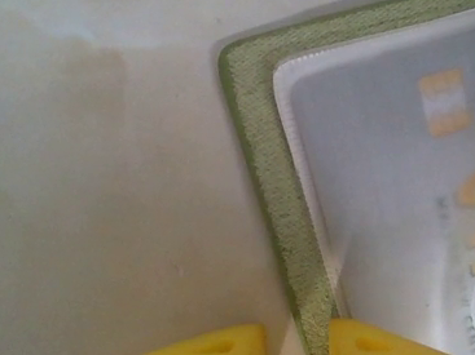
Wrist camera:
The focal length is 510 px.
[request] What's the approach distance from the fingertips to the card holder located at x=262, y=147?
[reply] 13 mm
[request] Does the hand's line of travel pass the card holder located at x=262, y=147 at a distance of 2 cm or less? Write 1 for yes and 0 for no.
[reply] 0
